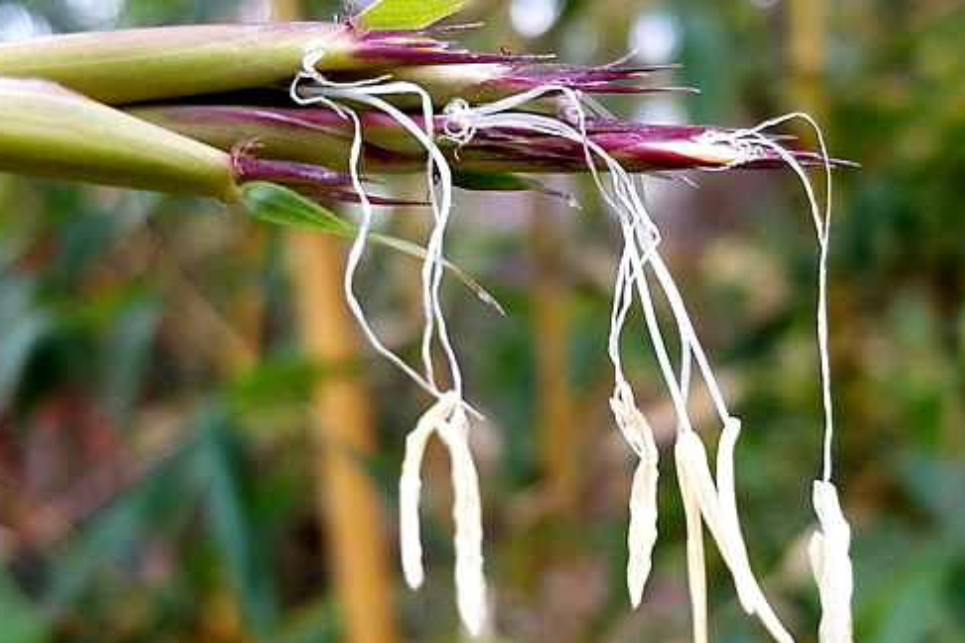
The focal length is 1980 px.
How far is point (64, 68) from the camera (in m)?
0.076
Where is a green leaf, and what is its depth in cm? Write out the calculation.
Pixel: (328, 223)
Opposite edges: (241, 189), (503, 308)
Size in the image = sqrt((503 - 241)^2 + (308 - 189)^2) = 288 px
Physical size: about 1.1 cm
Distance from the camera = focal length * physical size / size in the image = 1980 * 1.1 / 288 = 7.6 cm
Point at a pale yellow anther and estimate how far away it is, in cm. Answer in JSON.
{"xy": [834, 638], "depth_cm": 7.6}
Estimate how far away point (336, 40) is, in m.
0.074
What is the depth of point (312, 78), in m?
0.075
